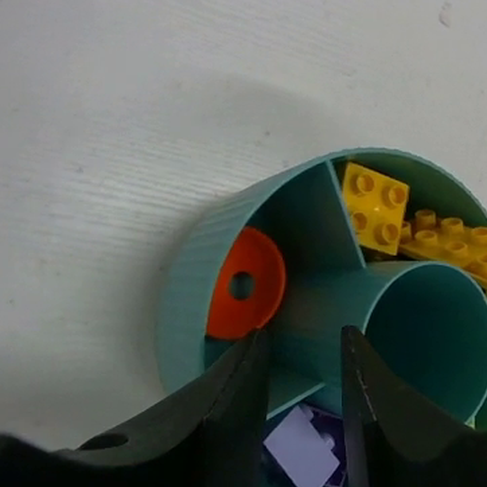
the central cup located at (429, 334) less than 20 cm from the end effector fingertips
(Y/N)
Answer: Y
